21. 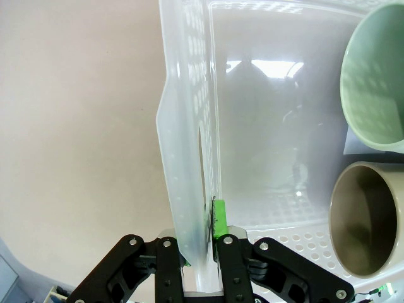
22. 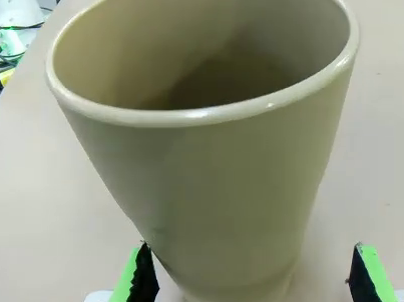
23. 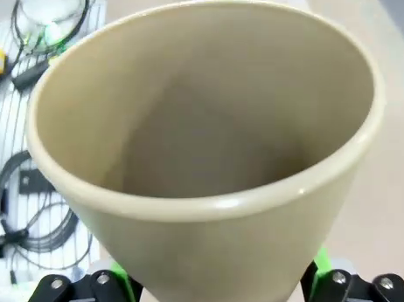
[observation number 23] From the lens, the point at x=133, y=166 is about 130 mm away.
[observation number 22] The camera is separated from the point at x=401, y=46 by 333 mm.
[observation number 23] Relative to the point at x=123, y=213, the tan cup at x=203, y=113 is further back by 80 mm.
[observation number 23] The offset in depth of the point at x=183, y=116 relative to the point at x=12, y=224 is -473 mm.
